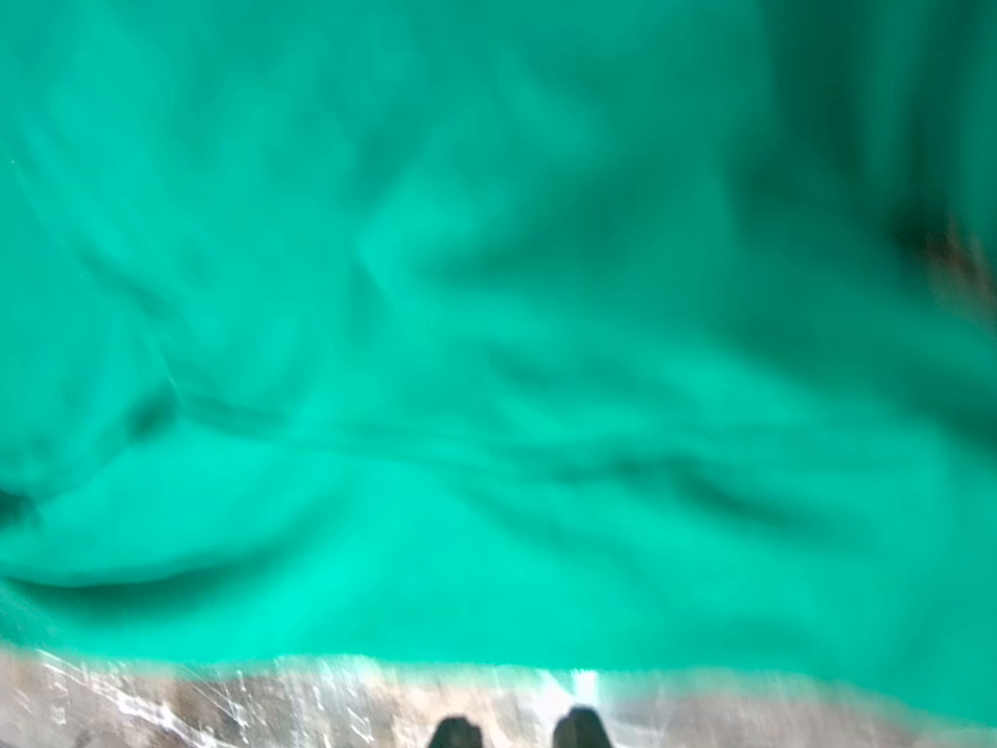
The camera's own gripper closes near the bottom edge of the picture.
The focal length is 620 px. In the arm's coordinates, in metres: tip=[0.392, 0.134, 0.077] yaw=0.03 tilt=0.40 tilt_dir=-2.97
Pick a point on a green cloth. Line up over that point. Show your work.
Green cloth: pixel (302, 233)
Spot straight below the gripper: (622, 498)
Gap right in the picture ≈ -0.075 m
Gap up in the picture ≈ 0.051 m
Picture right, in the arm's axes = (cos(yaw), sin(yaw)) = (cos(0.03), sin(0.03)) = (1.000, 0.030)
Picture up, in the arm's axes = (-sin(yaw), cos(yaw)) = (-0.030, 1.000)
Move = gap right * picture right + gap up * picture up = -0.075 * (1.000, 0.030) + 0.051 * (-0.030, 1.000) = (-0.077, 0.049) m
Goal = tip + move = (0.392, 0.134) + (-0.077, 0.049) = (0.315, 0.183) m
Length of the move = sqrt((-0.077)^2 + 0.049^2) = 0.091 m
Lined up to begin with (within 0.02 m)? 0.091 >= 0.02, so no
